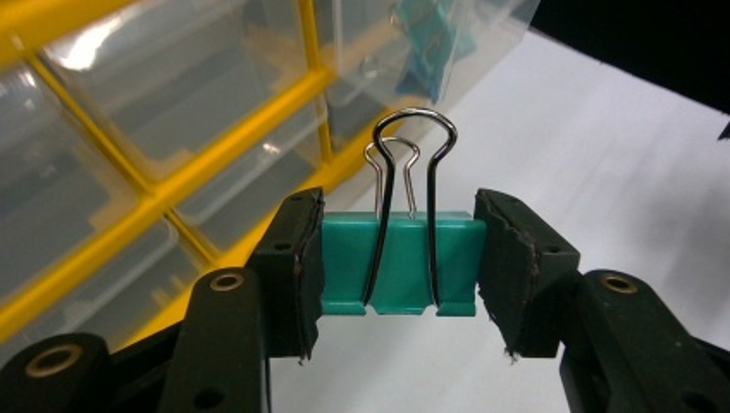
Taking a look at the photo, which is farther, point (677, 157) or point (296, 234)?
point (677, 157)

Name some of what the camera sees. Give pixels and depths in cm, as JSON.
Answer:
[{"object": "teal binder clip", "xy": [400, 262], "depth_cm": 9.6}]

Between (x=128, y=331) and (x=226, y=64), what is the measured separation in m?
0.18

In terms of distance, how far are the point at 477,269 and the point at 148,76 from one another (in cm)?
15.1

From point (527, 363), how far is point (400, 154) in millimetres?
201

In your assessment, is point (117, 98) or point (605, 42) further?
point (605, 42)

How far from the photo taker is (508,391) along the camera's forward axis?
25.3 cm

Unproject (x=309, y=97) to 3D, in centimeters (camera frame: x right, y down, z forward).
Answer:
(-3.5, -6.9, 23.5)

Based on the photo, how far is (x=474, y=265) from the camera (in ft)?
0.32

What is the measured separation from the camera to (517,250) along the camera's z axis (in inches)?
3.12

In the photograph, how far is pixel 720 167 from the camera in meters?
0.35

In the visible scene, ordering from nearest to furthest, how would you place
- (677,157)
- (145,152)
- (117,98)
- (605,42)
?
(117,98)
(145,152)
(677,157)
(605,42)

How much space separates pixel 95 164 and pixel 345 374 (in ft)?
0.64

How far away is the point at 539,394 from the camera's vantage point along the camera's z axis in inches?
9.90

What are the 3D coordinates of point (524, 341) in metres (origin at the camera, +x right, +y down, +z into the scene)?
(0.034, 0.028, 0.078)

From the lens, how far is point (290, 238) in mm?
80

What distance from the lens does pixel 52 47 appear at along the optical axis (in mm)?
119

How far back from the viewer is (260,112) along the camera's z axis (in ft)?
0.71
